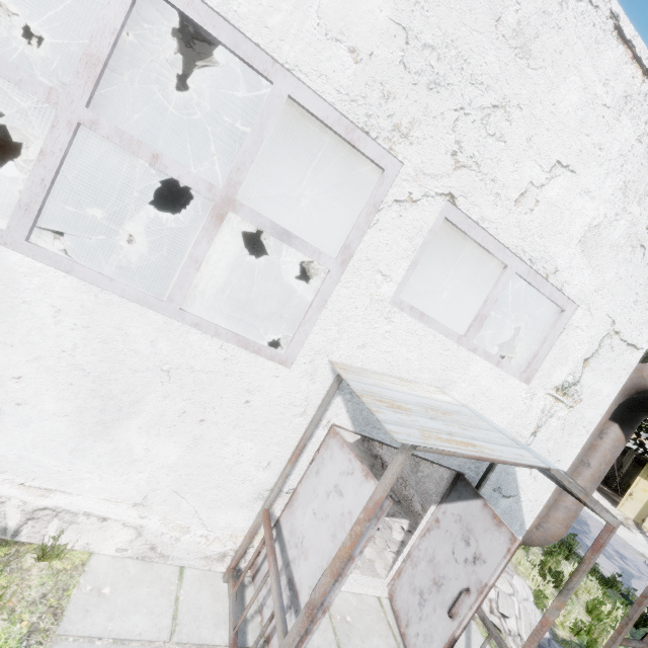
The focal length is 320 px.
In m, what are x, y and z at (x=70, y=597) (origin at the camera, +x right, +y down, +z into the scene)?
(-2.37, 2.56, 3.03)

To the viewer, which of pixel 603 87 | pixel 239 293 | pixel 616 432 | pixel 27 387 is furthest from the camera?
pixel 239 293

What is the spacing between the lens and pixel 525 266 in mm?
4195

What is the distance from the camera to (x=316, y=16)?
284cm

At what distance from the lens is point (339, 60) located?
9.75ft

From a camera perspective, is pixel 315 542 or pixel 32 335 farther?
pixel 315 542

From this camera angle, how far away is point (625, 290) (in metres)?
4.77

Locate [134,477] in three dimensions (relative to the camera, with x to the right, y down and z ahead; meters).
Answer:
(-1.99, 1.61, 3.40)

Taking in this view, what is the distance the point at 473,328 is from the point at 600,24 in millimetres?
3628

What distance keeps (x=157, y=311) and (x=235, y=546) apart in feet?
9.91

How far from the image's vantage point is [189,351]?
3.24m

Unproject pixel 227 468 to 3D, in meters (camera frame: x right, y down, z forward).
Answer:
(-1.10, 1.64, 3.68)

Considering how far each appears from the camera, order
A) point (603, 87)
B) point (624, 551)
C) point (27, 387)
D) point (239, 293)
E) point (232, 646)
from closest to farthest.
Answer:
1. point (27, 387)
2. point (232, 646)
3. point (603, 87)
4. point (239, 293)
5. point (624, 551)

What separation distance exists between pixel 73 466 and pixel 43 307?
5.26 feet

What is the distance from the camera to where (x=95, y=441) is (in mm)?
3207

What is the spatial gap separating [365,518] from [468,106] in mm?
4053

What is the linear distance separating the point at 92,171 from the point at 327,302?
1043 cm

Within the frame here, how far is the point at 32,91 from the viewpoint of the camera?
8.11 feet

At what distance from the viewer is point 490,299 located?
4168 mm

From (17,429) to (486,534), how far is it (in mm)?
5183

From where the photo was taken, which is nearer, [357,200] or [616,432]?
[616,432]

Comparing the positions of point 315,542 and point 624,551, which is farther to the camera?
point 624,551

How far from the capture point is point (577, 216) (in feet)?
13.7
